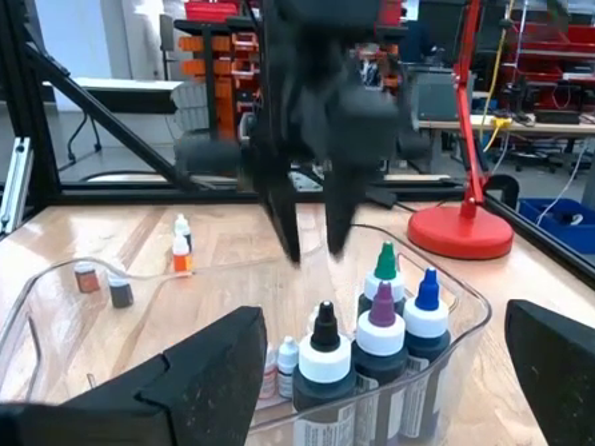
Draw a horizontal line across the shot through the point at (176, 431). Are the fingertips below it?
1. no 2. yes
1.
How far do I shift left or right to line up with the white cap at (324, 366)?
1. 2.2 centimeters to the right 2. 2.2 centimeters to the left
2.
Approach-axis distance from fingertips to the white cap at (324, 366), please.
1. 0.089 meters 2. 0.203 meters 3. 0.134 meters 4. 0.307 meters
1.
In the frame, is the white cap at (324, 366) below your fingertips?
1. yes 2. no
1.
